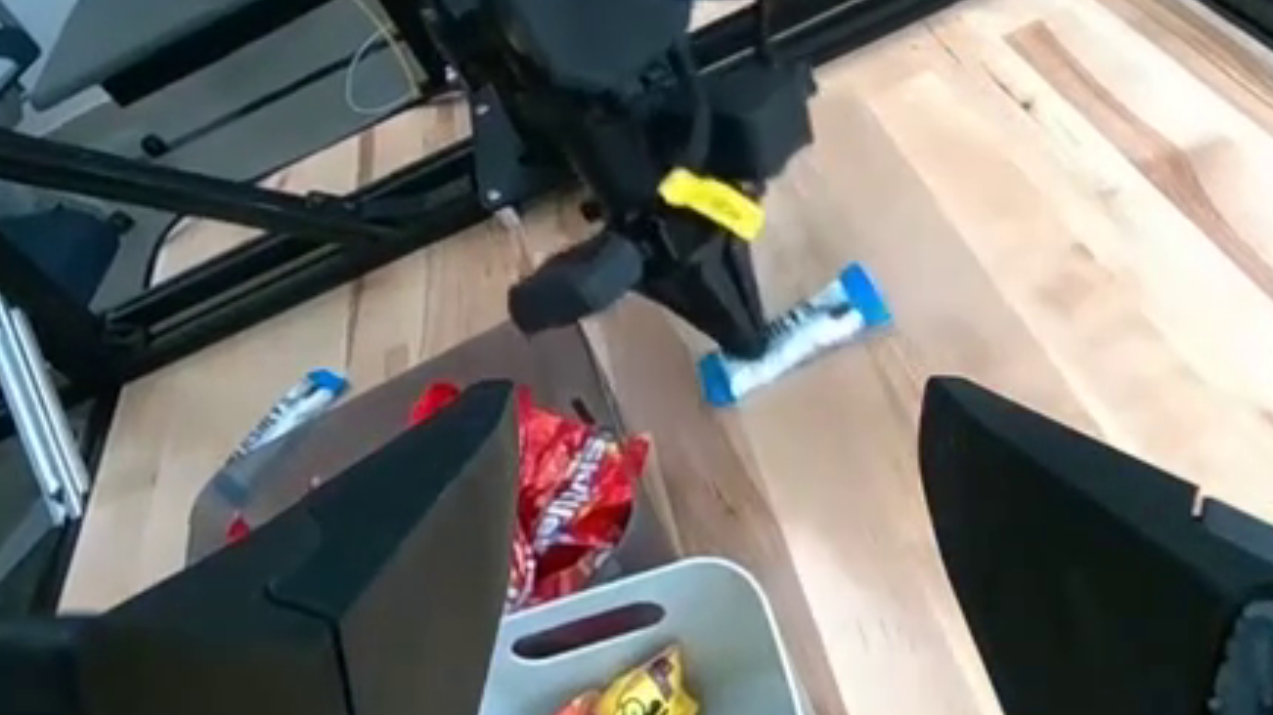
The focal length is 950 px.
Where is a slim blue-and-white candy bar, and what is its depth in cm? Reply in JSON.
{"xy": [843, 312], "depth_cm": 45.1}
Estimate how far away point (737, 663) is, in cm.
33.3
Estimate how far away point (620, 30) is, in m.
0.328
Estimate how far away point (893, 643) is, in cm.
35.2
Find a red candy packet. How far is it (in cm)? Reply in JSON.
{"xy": [582, 470], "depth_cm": 39.0}
